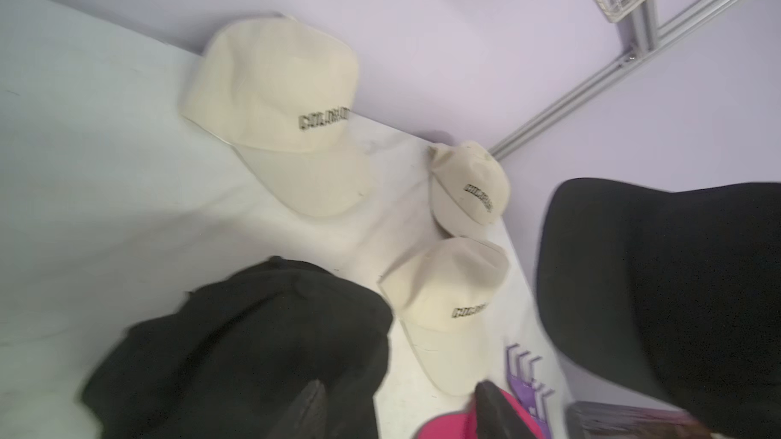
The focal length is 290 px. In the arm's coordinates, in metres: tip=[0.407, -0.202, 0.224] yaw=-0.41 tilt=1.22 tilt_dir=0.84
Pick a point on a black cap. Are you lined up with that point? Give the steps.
Black cap: pixel (189, 394)
Spot straight below the gripper: (230, 432)
Offset right in the picture ≈ -0.047 m
Offset up in the picture ≈ 0.009 m
Picture right, in the arm's axes = (cos(yaw), sin(yaw)) = (cos(-0.41), sin(-0.41)) = (0.917, -0.399)
Picture up, in the arm's axes = (-sin(yaw), cos(yaw)) = (0.399, 0.917)
Move = offset right × picture right + offset up × picture up = -0.047 × (0.917, -0.399) + 0.009 × (0.399, 0.917) = (-0.040, 0.027) m
Goal = tip + move = (0.407, -0.202) + (-0.040, 0.027) = (0.367, -0.175) m
Length of the move = √((-0.040)² + 0.027²) = 0.048 m
Lined up (within 0.02 m)? 0.048 ≥ 0.02, so no
